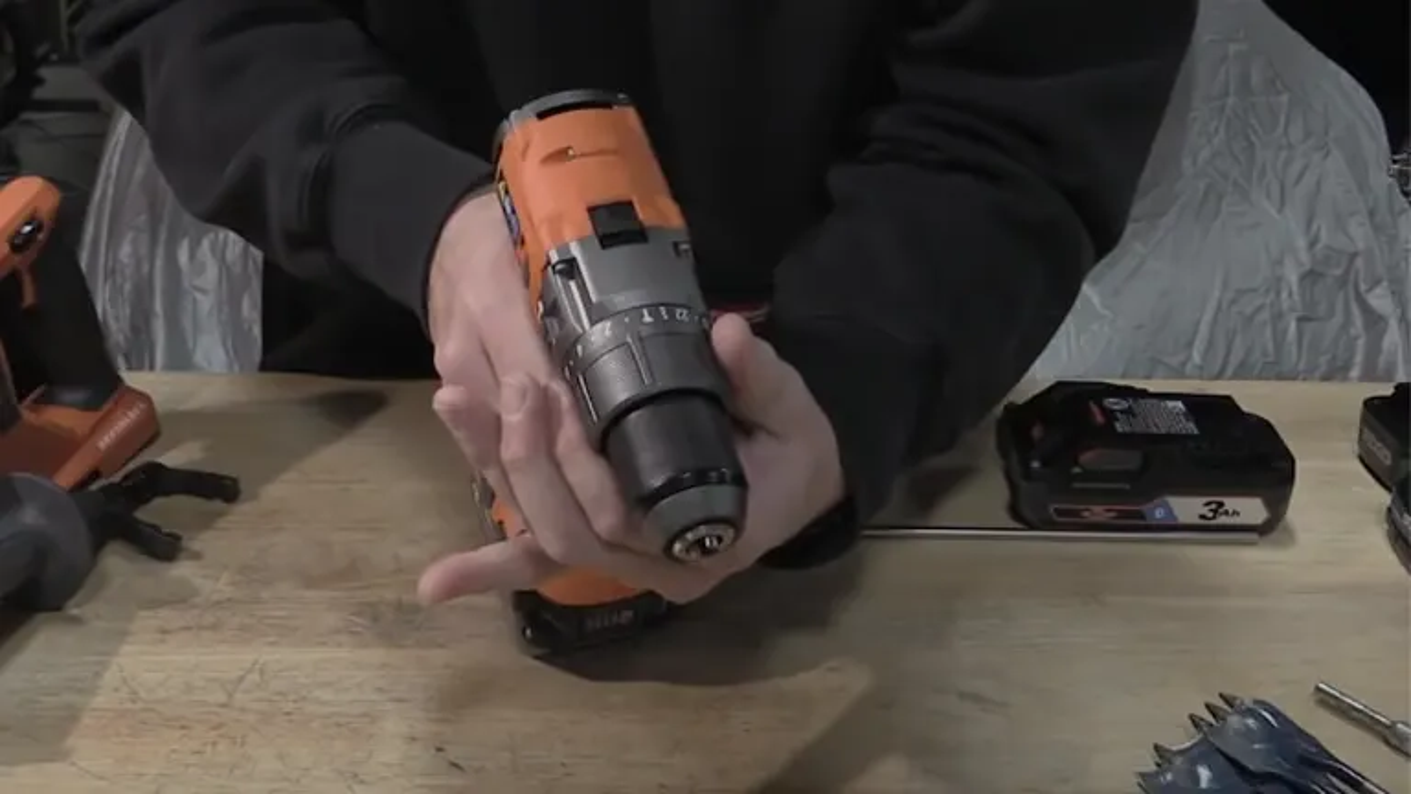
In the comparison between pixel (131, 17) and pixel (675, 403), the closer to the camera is pixel (675, 403).
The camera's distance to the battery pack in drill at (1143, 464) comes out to 985 millimeters.
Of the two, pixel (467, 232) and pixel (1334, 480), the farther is pixel (1334, 480).
